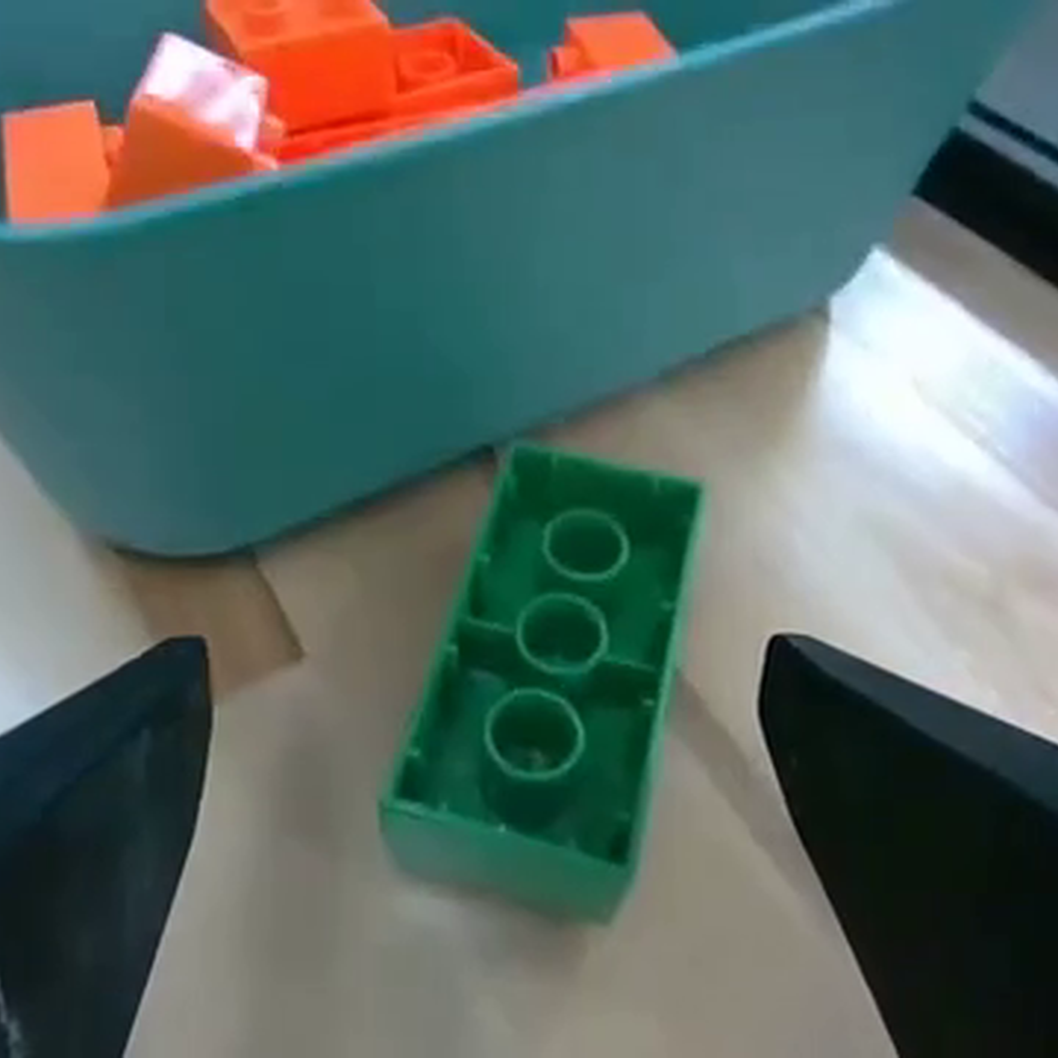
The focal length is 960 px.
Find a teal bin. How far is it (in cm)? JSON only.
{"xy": [230, 351], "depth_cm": 12.1}
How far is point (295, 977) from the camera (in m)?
0.127
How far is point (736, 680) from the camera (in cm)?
15.4
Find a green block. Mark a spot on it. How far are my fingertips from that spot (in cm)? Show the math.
Where the fingertips would meet: at (511, 684), depth ≈ 10.9 cm
Green block: at (512, 809), depth ≈ 12.1 cm
Forward = object depth − fingertip depth = 12.1 − 10.9 = 1.2 cm
Right of the fingertips ≈ 0.1 cm
Down from the fingertips ≈ 1.8 cm
Total distance = √(forward² + right² + down²) = √(1.2² + 0.1² + 1.8²) = 2.2 cm
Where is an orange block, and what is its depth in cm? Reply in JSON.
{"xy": [321, 74], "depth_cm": 19.9}
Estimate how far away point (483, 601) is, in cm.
14.2
